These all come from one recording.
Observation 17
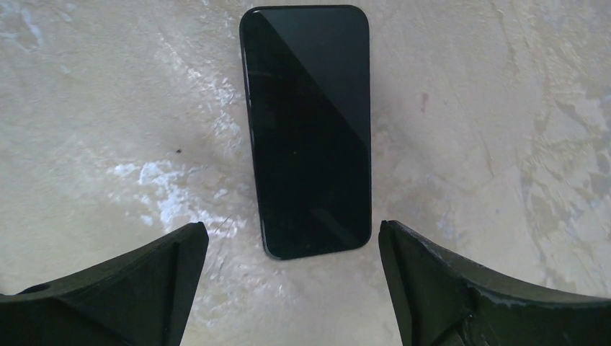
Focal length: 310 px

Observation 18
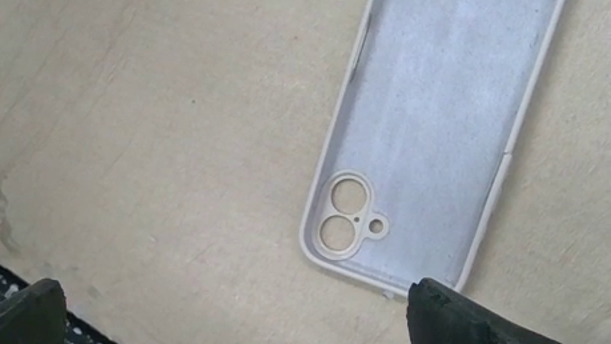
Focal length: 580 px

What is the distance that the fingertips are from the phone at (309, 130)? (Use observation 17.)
Distance from the claw tips to the phone at (309, 130) is estimated at 2.4 in.
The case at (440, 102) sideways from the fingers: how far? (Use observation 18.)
Compared with the fingertips, the case at (440, 102) sits off to the side by 3.4 in to the right.
